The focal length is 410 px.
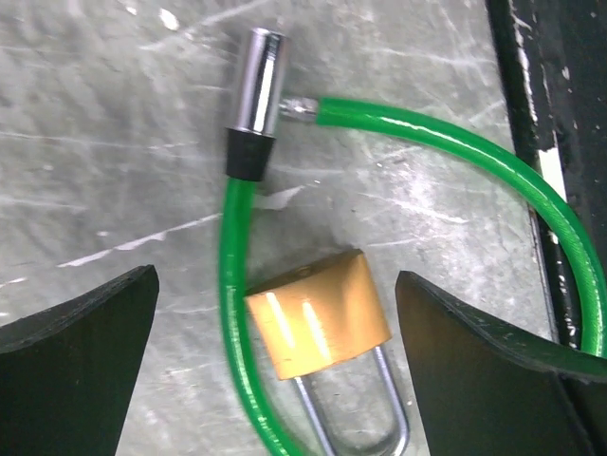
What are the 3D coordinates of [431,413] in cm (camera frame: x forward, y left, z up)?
(11.2, -3.5, -5.1)

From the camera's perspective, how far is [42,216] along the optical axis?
0.179 m

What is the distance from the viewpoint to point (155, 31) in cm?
17.0

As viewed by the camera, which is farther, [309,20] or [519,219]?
[519,219]

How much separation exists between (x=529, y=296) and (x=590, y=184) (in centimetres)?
6.2

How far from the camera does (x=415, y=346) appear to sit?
0.413 feet

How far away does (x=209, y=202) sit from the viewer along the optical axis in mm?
185

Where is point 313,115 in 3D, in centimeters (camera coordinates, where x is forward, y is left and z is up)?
(17.9, -0.4, 4.9)

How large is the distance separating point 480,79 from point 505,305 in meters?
0.111

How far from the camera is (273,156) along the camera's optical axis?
0.184 meters

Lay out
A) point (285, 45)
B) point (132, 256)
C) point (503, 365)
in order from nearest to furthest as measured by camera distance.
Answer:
point (503, 365) → point (285, 45) → point (132, 256)

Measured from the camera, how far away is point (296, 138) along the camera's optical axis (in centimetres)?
18.4

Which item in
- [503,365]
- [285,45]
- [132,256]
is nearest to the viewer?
[503,365]

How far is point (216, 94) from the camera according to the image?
177 mm

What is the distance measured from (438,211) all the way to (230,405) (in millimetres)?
140

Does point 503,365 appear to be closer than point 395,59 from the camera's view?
Yes

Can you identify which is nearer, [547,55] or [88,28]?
[88,28]

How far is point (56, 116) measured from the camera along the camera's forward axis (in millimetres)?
172

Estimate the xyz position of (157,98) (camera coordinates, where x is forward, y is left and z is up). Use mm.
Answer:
(175, 63, 56)

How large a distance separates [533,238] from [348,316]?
0.102 metres

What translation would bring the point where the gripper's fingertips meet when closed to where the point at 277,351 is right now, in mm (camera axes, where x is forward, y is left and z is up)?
(36, 2, -37)

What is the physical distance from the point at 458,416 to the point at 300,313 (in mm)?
94

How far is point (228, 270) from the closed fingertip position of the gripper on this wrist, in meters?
0.041

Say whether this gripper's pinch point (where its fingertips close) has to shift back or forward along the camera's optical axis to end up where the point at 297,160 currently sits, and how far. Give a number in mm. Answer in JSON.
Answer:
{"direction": "forward", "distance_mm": 37}

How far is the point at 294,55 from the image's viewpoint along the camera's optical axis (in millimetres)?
178

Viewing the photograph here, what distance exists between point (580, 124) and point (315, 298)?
15.0 centimetres

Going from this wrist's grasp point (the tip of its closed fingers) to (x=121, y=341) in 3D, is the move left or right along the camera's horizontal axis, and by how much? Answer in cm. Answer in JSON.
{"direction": "left", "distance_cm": 4.3}
